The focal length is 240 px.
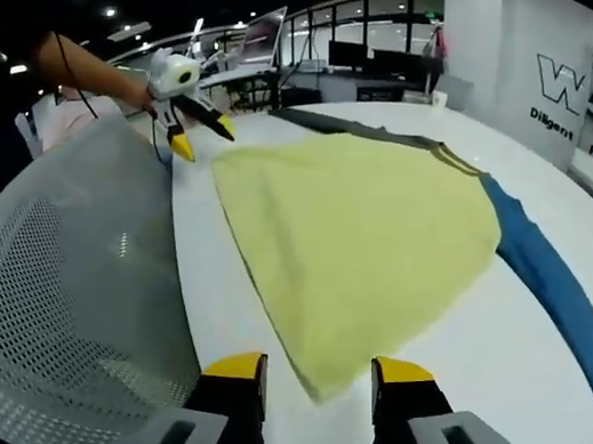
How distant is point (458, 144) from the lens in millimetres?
474

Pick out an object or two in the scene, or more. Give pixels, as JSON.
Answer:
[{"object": "chair", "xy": [57, 292]}]

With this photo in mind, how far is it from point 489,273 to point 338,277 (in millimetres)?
156

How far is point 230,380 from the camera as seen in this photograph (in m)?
0.074

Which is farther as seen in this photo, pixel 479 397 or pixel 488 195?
pixel 488 195

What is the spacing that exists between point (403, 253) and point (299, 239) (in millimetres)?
97

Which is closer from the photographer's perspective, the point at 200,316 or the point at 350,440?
the point at 350,440

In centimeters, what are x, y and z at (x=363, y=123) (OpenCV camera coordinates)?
(16.1, -24.4, 54.3)

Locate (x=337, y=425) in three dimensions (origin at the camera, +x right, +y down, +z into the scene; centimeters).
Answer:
(2.2, 11.6, 10.1)

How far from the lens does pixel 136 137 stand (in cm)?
31.5

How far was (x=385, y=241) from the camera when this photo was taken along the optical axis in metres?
0.217

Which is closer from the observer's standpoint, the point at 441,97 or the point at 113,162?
the point at 113,162

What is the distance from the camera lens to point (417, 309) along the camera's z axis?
158 mm

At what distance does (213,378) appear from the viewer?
7.4cm

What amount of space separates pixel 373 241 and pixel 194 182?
0.263m

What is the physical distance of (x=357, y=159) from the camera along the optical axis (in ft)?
1.182

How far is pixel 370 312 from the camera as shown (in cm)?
16.1

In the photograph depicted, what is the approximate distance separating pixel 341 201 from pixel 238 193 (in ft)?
0.412
